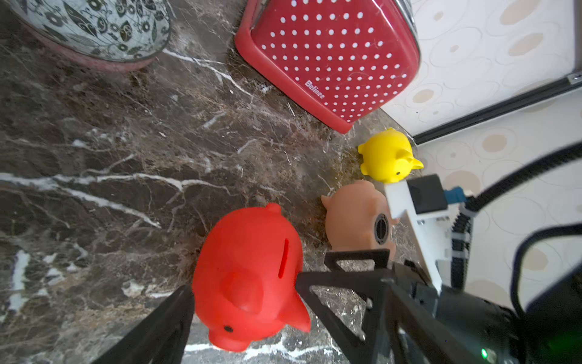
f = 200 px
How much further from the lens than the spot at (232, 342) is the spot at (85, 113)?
Around 31 millimeters, I think.
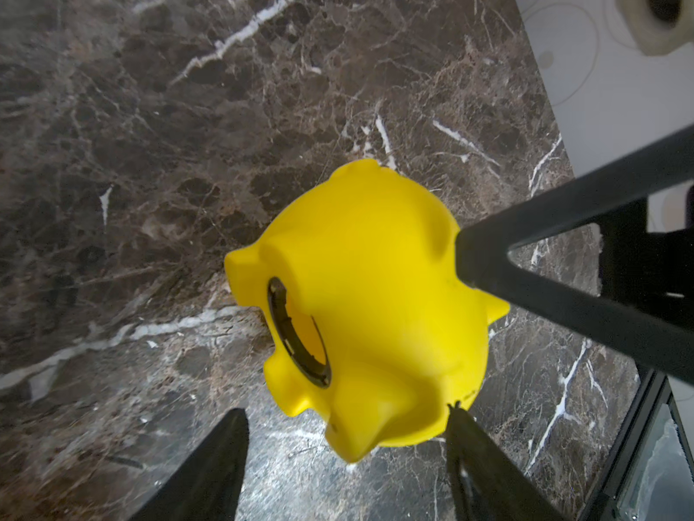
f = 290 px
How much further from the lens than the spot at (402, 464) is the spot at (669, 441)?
Around 195 millimeters, I think.
